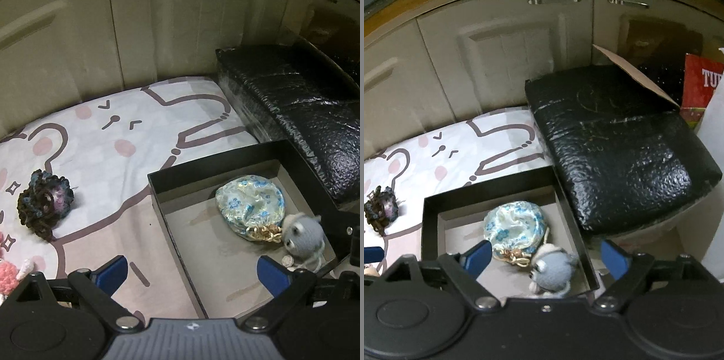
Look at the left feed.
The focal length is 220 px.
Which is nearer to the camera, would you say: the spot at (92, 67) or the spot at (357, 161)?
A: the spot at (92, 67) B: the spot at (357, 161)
B
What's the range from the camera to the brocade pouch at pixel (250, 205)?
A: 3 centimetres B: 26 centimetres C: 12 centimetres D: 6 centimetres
B
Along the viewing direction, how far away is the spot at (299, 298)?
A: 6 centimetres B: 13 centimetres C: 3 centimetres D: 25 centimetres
A
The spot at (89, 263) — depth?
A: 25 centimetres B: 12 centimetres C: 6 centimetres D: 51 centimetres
A
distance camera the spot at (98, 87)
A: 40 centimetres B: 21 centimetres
A
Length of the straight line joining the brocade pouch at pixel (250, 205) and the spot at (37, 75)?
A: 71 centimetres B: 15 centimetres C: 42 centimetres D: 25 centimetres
C
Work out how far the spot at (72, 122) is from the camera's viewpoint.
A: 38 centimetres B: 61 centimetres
A
